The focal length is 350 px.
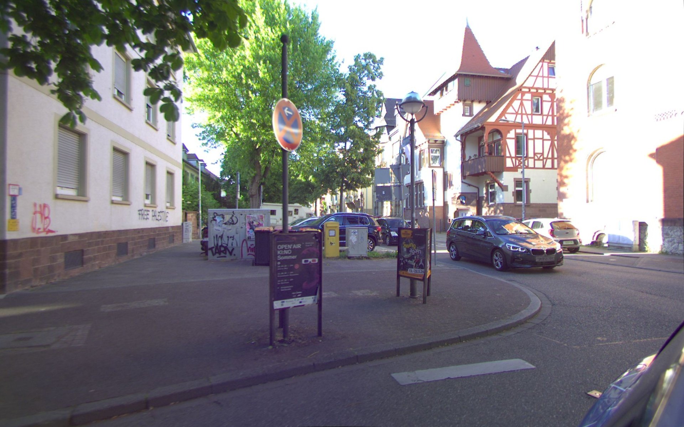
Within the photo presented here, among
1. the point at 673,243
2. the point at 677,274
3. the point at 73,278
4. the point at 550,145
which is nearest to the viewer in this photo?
the point at 73,278

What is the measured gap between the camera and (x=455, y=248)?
13176 mm

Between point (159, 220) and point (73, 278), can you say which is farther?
point (159, 220)

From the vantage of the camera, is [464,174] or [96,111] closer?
[96,111]

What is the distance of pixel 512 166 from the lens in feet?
96.0

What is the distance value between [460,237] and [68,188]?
11.9 meters

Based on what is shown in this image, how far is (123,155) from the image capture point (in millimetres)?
11517

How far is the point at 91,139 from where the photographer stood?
9.11 meters

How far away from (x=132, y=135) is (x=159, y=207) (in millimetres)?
3763

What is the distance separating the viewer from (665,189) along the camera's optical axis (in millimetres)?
13898

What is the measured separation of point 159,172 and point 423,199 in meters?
27.8

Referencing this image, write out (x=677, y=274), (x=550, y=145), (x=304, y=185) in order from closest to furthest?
(x=677, y=274), (x=550, y=145), (x=304, y=185)

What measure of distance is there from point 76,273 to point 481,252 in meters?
11.3

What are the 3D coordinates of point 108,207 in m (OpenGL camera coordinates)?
(-6.56, 0.06, -10.16)

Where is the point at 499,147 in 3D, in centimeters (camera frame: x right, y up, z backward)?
(1508, 559, -3294)

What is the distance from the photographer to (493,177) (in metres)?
30.6

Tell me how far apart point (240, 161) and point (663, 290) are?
78.9ft

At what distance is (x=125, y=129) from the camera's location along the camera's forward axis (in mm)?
11213

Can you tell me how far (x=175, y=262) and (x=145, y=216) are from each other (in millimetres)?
3656

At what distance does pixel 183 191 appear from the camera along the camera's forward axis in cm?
2225

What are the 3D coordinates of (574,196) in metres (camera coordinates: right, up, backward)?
(12.28, 0.62, -18.35)

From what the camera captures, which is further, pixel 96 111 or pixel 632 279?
pixel 96 111

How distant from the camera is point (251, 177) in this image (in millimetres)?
28826
